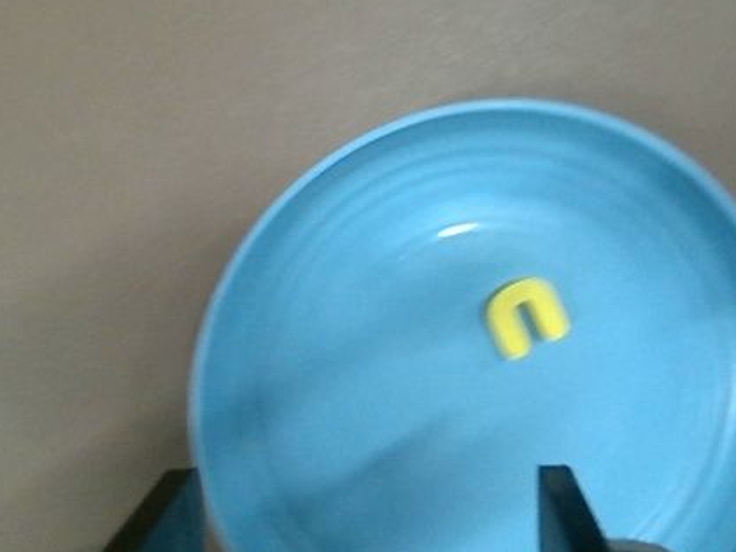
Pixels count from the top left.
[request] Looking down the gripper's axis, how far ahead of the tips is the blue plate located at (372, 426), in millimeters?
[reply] 67 mm
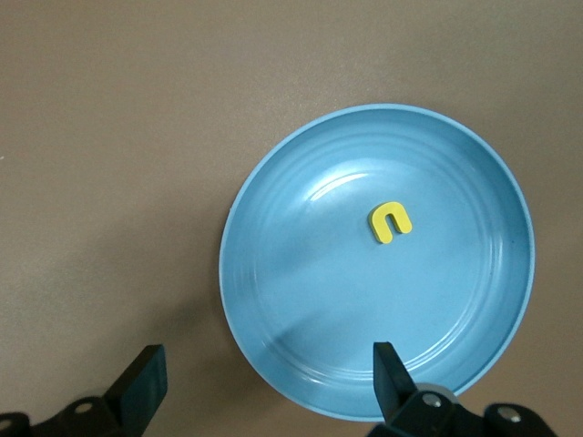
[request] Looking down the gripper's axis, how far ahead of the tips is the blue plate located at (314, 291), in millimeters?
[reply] 67 mm
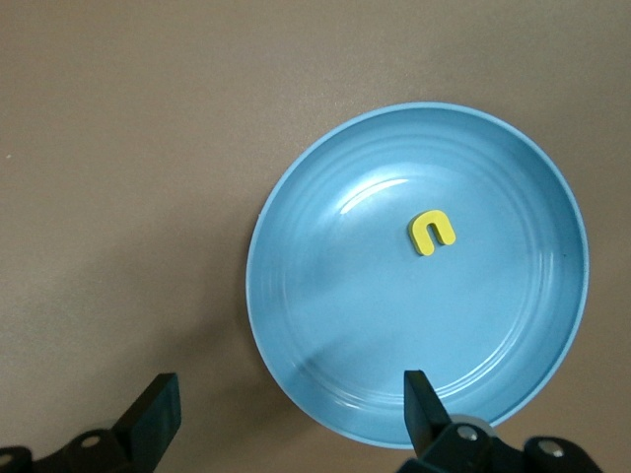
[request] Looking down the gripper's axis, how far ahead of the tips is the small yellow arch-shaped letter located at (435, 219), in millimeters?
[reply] 63 mm
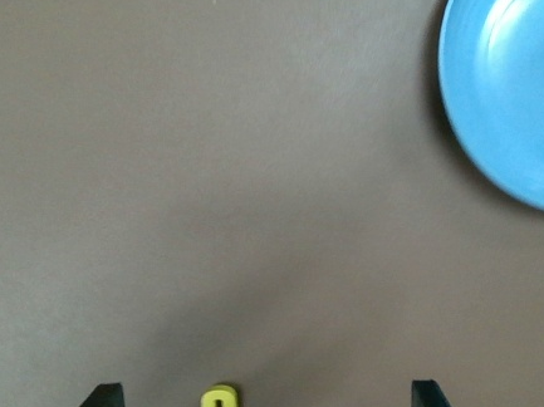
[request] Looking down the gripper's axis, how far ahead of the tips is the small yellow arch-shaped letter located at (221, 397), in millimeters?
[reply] 160 mm
